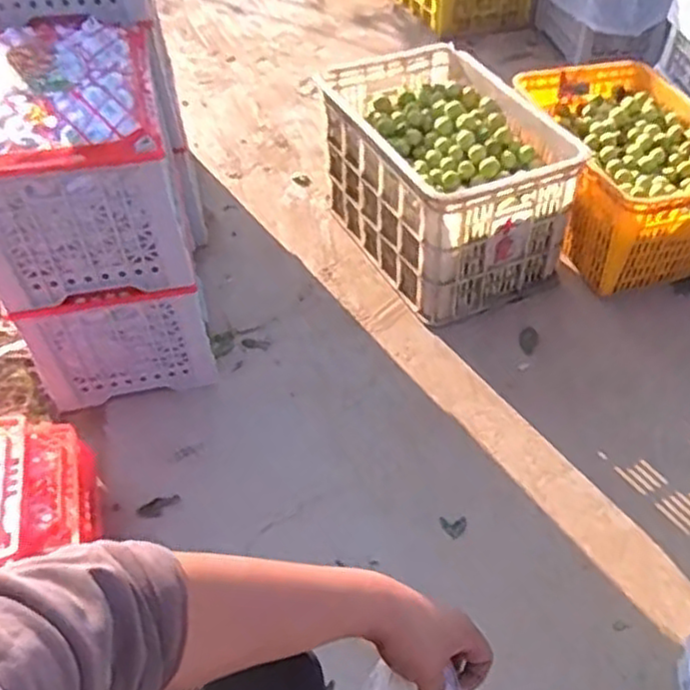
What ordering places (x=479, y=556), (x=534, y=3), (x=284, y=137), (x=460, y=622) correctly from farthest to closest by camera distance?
(x=534, y=3), (x=284, y=137), (x=479, y=556), (x=460, y=622)

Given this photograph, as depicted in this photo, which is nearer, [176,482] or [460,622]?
[460,622]

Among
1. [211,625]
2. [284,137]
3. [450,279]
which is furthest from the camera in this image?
[284,137]

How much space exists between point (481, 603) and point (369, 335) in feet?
1.87

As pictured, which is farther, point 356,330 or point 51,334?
point 356,330

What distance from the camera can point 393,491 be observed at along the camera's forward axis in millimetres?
1125

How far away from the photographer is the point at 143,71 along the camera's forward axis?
45.68 inches

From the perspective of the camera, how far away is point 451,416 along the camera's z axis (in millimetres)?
1235

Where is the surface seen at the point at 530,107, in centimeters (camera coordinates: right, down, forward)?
(37.2, -46.5, 141.4)

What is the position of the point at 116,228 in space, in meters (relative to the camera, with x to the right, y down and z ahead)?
(-0.315, -0.159, 1.071)

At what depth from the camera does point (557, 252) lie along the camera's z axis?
1.39m

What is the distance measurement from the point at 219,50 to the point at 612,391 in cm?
148.8

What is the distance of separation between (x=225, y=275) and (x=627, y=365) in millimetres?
812

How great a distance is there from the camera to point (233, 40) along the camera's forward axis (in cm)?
215.6

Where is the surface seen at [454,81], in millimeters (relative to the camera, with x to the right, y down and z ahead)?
(232, -533, 1492)

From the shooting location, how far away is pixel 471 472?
3.705ft

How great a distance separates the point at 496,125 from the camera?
1395mm

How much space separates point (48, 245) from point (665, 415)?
1.02m

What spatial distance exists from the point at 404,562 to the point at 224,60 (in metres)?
1.53

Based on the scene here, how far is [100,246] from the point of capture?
3.558 feet

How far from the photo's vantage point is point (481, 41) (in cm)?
218.5

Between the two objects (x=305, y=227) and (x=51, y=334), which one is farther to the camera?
(x=305, y=227)

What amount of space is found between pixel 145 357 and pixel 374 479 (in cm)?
43.3
